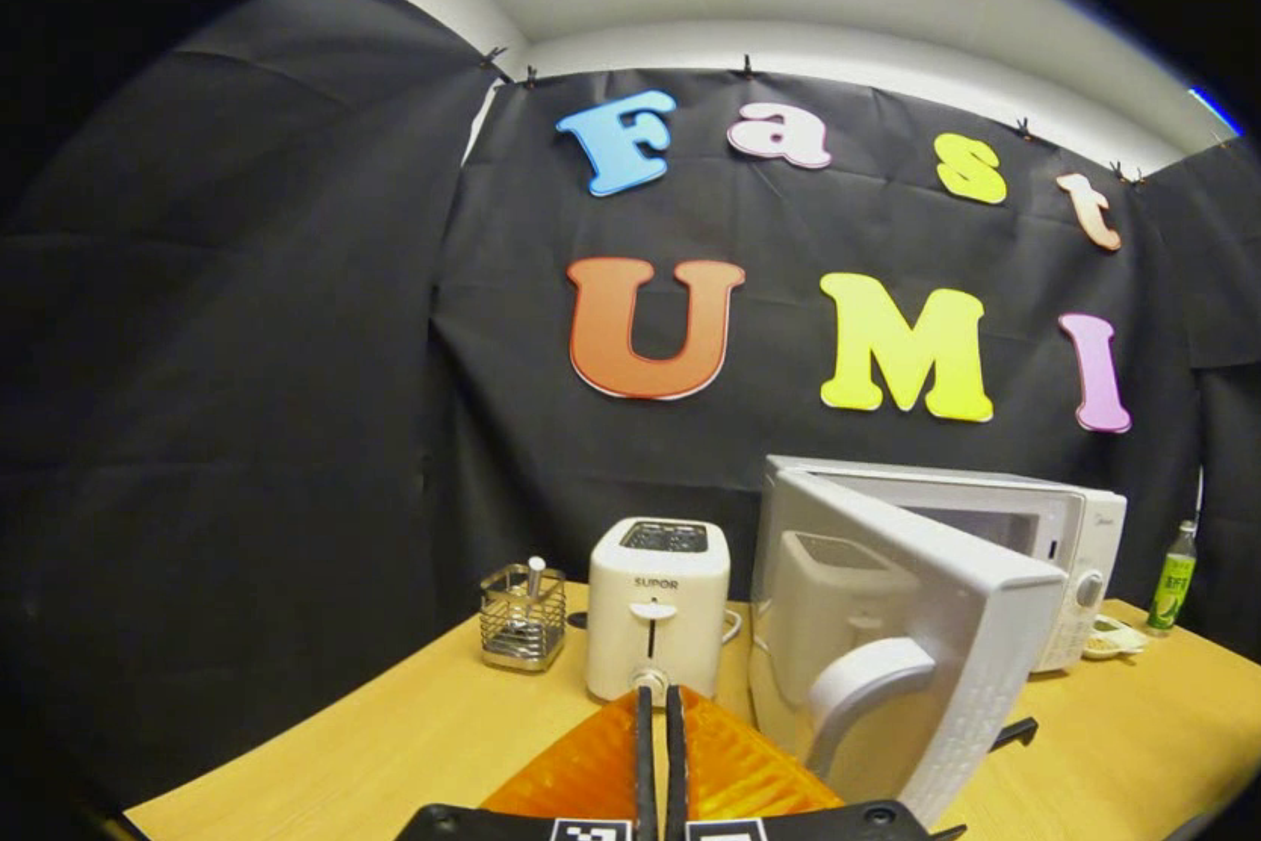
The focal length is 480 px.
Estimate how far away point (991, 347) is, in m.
0.750
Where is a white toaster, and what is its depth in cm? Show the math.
Location: (656, 571)
Edges: (588, 605), (724, 615)
Span in the image = √((724 − 588)² + (615 − 605)²) = 136 px
Actual span ≈ 11.1 cm
Distance from the camera = focal length × actual span ÷ span in the image = 480 × 11.1 ÷ 136 = 39.2 cm
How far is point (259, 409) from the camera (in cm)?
50.8
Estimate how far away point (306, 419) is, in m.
0.587
